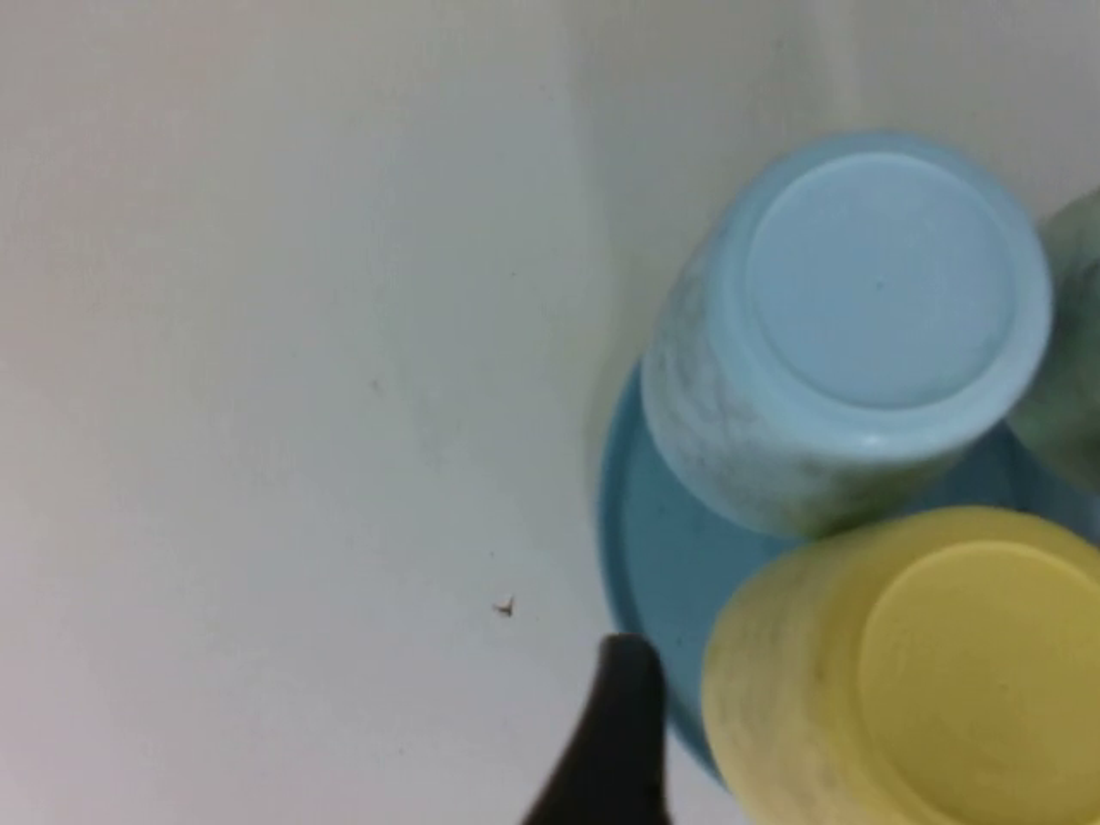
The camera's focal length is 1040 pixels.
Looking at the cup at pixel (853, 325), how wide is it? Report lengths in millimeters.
Roughly 58 mm

